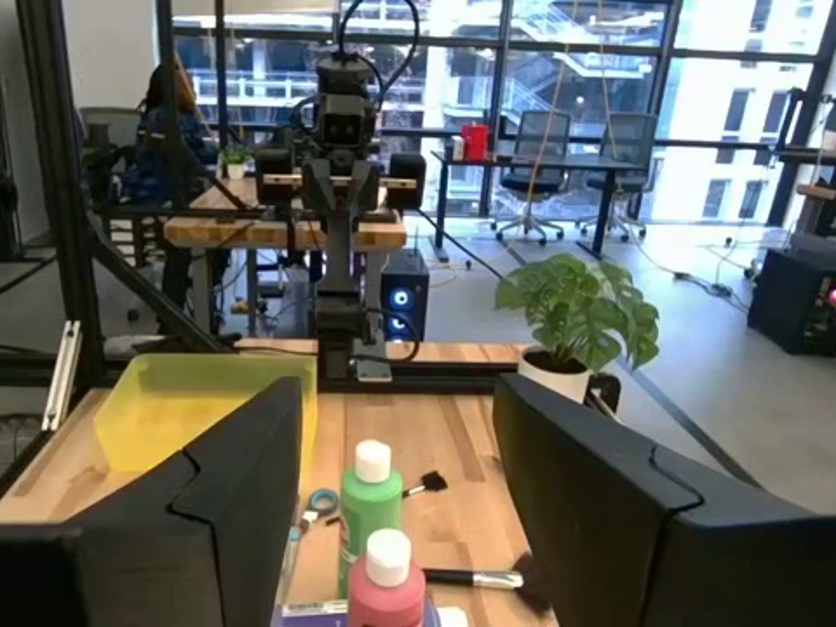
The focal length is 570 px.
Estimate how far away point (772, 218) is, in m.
4.955
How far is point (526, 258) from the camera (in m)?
4.274
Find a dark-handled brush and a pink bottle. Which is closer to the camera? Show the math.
Dark-handled brush: at (432, 479), depth ≈ 66.0 cm
Pink bottle: at (385, 575), depth ≈ 34.4 cm
Comparison: 34.4 < 66.0
Answer: pink bottle
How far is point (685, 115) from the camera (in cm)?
473.2
